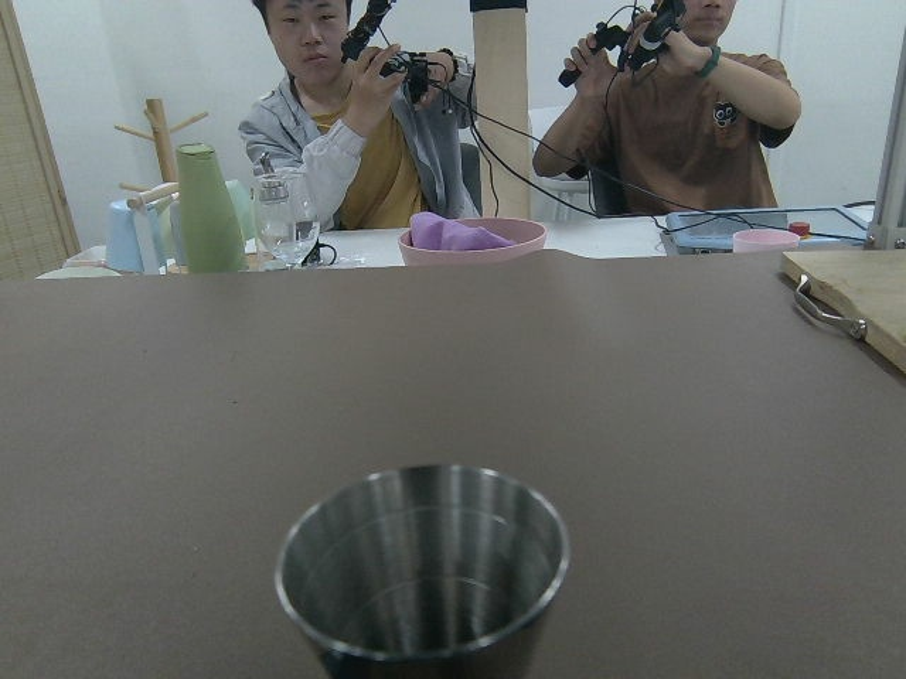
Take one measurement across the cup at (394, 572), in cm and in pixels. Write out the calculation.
Actual size: about 4.7 cm
Edges: (276, 572), (565, 572)
Size in pixels = 565 - 276 = 289 px
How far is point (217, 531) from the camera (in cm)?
30.3
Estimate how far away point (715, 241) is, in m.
1.019
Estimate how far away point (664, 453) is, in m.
0.340
